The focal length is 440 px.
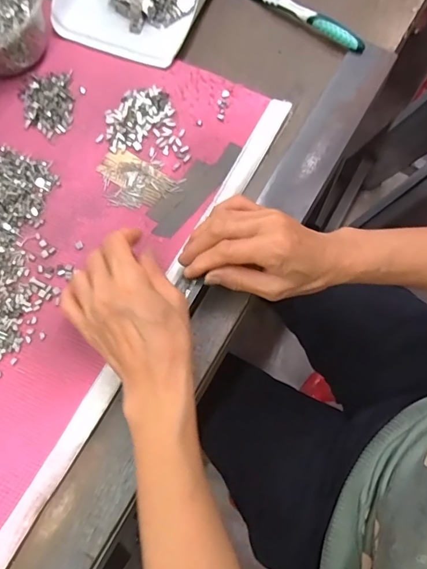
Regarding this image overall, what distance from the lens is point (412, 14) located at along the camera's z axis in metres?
0.522

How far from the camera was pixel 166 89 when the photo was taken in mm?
475

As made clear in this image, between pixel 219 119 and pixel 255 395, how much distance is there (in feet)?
1.098

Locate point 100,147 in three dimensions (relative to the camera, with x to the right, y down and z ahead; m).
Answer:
(-0.115, -0.137, 0.454)

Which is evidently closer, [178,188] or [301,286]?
[301,286]

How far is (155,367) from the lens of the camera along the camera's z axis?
1.006 feet

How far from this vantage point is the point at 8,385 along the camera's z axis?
376 mm

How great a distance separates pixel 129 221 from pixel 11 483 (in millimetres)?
253

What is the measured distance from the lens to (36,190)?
435mm

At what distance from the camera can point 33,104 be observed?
0.466m

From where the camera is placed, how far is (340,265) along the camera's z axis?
1.235ft

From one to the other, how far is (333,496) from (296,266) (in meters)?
0.266

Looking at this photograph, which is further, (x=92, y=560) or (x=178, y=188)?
(x=178, y=188)

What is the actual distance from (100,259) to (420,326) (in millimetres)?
377

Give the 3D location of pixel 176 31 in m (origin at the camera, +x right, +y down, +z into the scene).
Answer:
(-0.041, -0.274, 0.500)

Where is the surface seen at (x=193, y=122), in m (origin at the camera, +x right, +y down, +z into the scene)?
(-0.021, -0.164, 0.461)

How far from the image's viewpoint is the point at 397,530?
0.993 ft

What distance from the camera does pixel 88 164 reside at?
449mm

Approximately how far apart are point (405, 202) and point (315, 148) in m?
0.273

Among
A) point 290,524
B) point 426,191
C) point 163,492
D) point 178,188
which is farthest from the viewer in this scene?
point 426,191

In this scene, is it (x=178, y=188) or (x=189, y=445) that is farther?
(x=178, y=188)

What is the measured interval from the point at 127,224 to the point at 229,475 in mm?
355

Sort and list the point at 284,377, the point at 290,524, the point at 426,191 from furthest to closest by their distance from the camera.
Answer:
the point at 284,377 → the point at 426,191 → the point at 290,524
